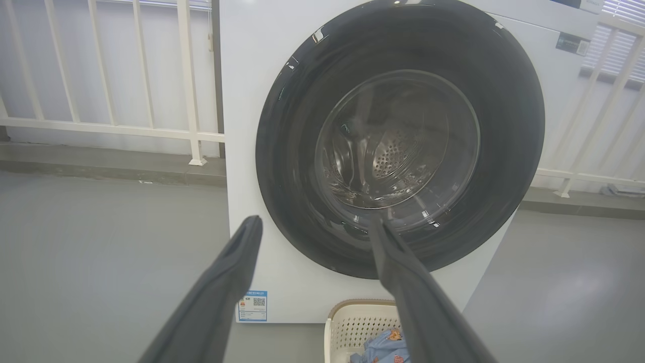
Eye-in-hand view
**What distance separates the door seen at (292, 166) from the white railing seen at (101, 126)? Roughly is fine. Don't use digits.**
One thousand three hundred ninety-one millimetres

**What distance separates the spot at pixel (464, 165) from the spot at pixel (245, 167)? Roughly is fine. Don't use digits.**
Four hundred eleven millimetres

**What distance separates the spot at pixel (522, 239) from the spot at pixel (466, 79)? Roughly is fine. Don't use digits.**
One thousand one hundred sixty millimetres

**What distance separates the spot at pixel (256, 52) from the spot at pixel (173, 103)? Roughly is fine. Don't use digits.**
One thousand one hundred thirty-eight millimetres

